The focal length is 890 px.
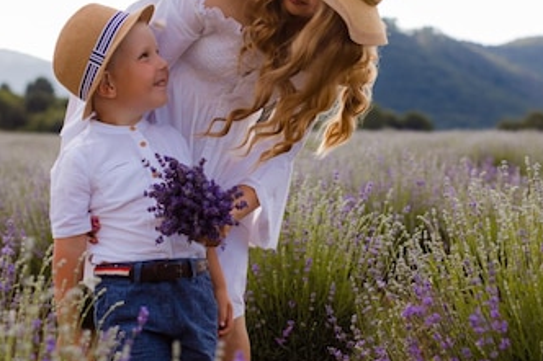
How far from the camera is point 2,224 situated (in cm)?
557

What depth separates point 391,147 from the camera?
8246mm

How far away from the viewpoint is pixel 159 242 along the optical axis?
2.46 metres

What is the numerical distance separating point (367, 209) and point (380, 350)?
245 cm

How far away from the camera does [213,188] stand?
95.0 inches

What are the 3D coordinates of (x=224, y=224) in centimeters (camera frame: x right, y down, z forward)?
(-13, 12, 247)

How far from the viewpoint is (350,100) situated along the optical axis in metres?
3.06

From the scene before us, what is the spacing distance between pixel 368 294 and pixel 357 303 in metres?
0.43

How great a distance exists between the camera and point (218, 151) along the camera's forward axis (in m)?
2.90

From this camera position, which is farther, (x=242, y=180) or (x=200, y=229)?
(x=242, y=180)

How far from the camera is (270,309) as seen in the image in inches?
154

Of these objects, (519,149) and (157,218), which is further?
(519,149)

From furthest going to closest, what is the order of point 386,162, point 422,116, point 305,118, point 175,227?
point 422,116 → point 386,162 → point 305,118 → point 175,227

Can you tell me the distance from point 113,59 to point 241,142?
533mm

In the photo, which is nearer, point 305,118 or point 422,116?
point 305,118

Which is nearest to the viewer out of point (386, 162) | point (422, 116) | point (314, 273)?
point (314, 273)

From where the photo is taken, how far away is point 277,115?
2.79 metres

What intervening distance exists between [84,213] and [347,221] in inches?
78.0

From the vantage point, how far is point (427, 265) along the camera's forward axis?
2997 mm

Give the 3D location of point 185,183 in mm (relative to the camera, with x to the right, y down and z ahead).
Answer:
(-227, 8, 2377)

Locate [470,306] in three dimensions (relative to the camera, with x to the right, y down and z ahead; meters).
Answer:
(0.60, 0.38, 2.67)

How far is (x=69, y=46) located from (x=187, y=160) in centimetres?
49

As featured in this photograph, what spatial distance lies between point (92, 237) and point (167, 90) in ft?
1.87
